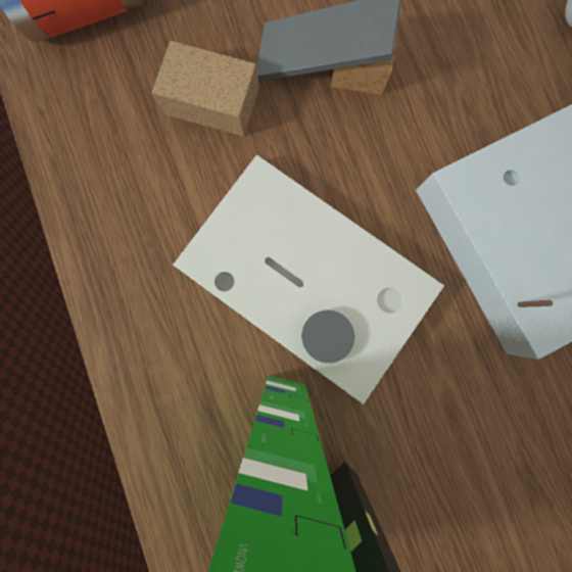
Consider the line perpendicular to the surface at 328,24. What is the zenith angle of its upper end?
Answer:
approximately 23 degrees
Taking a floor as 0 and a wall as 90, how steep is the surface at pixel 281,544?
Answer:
approximately 90 degrees
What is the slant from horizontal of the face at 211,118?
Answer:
approximately 90 degrees
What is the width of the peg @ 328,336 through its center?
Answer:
approximately 4.0 cm
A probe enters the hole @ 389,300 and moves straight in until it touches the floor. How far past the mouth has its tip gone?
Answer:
approximately 0.4 cm
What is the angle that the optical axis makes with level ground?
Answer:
approximately 85 degrees
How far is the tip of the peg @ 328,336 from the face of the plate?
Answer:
approximately 0.7 cm
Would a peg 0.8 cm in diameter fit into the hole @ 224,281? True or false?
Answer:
true
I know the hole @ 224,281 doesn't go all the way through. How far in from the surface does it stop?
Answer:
approximately 1.2 cm
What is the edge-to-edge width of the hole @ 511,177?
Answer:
approximately 1.2 cm
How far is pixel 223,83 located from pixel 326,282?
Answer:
approximately 17.7 cm
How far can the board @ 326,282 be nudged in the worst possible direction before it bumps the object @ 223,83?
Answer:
approximately 2.7 cm
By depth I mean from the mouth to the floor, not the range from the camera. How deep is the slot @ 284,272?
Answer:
approximately 0.8 cm
